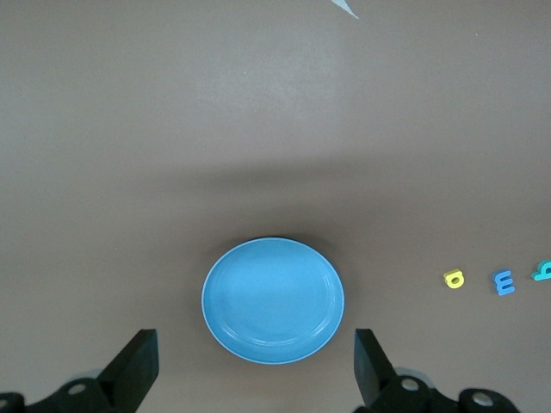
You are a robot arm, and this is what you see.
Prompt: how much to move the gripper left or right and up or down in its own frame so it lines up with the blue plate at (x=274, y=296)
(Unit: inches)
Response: right 0.2 inches, down 3.5 inches

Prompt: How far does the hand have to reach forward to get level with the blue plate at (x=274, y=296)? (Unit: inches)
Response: 12.2 inches

